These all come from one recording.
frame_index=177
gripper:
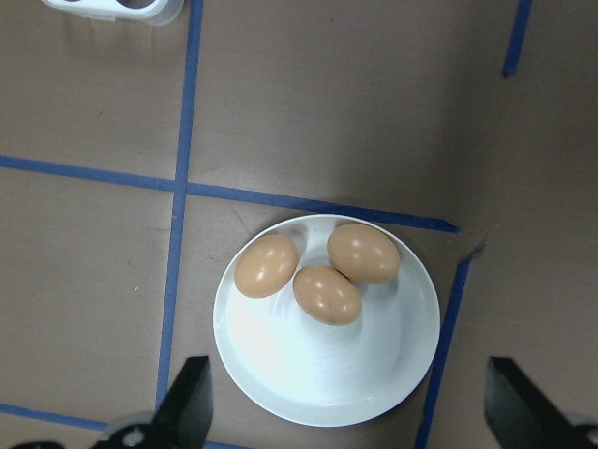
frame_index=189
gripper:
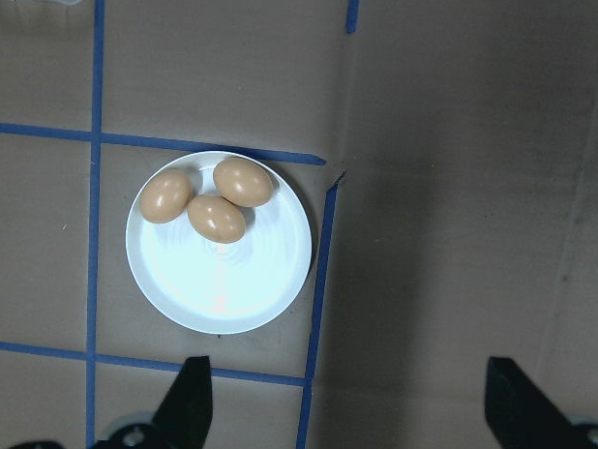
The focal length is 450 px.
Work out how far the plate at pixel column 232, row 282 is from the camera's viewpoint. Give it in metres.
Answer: 0.457
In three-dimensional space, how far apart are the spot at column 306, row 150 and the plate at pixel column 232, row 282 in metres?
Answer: 0.152
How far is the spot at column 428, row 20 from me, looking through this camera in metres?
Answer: 0.407
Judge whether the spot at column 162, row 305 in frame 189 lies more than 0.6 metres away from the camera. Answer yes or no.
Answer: no
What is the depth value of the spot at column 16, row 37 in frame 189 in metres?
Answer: 0.432
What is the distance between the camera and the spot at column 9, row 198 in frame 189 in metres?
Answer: 0.460
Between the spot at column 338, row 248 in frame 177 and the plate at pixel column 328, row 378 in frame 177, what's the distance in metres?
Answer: 0.126
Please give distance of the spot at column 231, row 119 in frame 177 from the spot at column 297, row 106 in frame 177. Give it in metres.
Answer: 0.053
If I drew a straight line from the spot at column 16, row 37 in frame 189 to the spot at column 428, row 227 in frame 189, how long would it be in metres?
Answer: 0.439
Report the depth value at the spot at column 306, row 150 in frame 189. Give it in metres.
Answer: 0.434
